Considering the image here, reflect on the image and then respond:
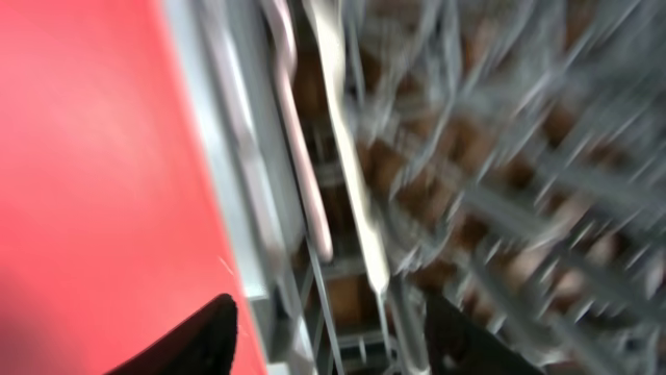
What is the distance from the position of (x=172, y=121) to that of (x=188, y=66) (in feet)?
0.117

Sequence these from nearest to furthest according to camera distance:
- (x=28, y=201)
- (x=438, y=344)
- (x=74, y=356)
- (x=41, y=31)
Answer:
(x=438, y=344) → (x=41, y=31) → (x=28, y=201) → (x=74, y=356)

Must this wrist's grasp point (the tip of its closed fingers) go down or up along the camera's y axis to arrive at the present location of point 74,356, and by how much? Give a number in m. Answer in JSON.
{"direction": "down", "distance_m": 0.088}

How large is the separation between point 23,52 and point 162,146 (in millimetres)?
86

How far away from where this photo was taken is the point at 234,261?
8.19 inches

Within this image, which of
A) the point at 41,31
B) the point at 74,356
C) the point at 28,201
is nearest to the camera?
the point at 41,31

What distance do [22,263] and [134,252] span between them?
76 mm

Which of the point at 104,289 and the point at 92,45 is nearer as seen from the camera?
the point at 92,45

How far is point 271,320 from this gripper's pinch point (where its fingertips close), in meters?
0.142

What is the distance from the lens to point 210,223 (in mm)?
210

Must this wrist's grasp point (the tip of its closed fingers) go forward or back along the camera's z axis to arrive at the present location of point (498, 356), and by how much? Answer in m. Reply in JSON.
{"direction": "back", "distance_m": 0.035}

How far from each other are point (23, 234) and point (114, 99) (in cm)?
11.2

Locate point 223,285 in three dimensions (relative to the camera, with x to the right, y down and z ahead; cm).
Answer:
(-7.0, 6.6, 22.2)

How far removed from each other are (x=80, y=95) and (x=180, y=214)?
8.6 cm

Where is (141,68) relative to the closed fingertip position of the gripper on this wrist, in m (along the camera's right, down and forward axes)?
(-0.103, -0.099, 0.089)

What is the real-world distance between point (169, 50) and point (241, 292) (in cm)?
14.7

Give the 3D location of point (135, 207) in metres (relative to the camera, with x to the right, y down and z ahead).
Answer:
(-0.120, 0.013, 0.207)

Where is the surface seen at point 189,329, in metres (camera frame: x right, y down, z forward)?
(-0.029, 0.030, 0.070)

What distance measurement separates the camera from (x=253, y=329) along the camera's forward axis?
0.220 meters

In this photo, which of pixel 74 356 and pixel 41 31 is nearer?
pixel 41 31

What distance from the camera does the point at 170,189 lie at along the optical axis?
0.668 ft

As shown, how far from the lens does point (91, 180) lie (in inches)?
7.98

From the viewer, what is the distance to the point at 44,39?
179 mm

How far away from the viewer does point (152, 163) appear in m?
0.199

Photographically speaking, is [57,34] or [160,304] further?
[160,304]

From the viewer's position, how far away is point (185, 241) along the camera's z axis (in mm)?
213

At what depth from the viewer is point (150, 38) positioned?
0.179 meters
